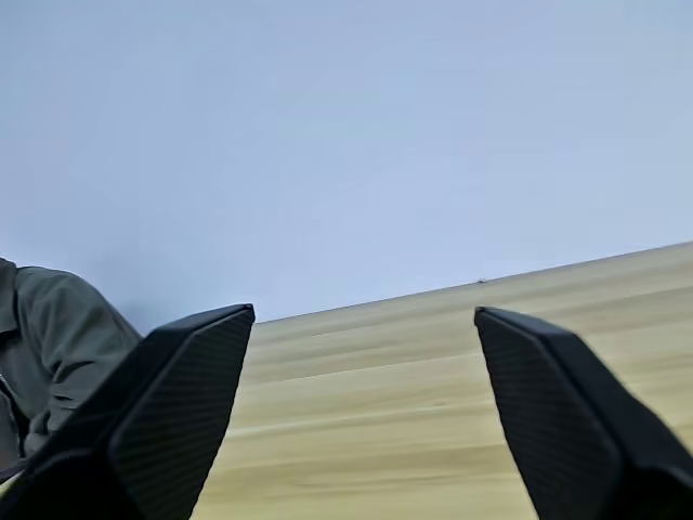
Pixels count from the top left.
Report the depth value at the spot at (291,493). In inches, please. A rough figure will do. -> Around 13 inches.
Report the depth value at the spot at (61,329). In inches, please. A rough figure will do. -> Around 24 inches.
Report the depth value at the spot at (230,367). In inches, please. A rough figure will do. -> Around 3 inches.
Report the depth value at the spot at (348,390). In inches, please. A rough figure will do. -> Around 19 inches.
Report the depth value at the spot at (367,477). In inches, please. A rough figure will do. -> Around 13 inches.
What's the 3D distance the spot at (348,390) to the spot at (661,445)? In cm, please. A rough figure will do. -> approx 46 centimetres
